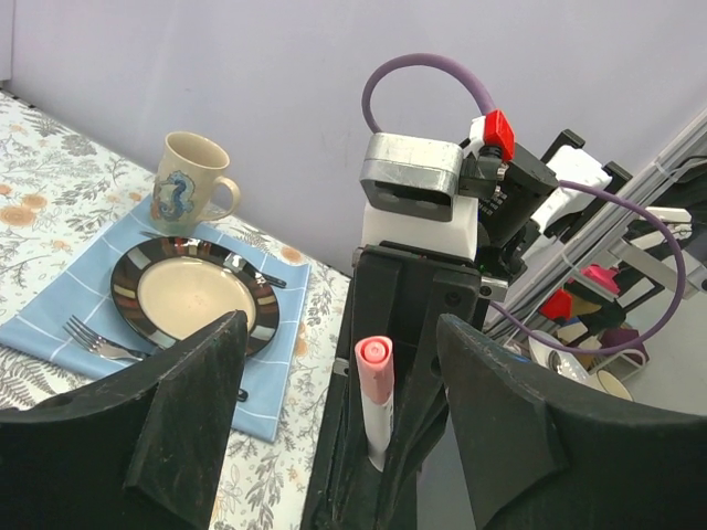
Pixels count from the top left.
Depth to the pink cap at 373,350, please. Use a full sentence.
The camera is separated from the pink cap at 373,350 by 139 mm.

Does the pink cap at 373,350 have a width larger than 30 mm?
No

Please report the distance between the lens and the fork at 94,342. Use a full sentence.
As far as I can tell, the fork at 94,342 is 476 mm from the camera.

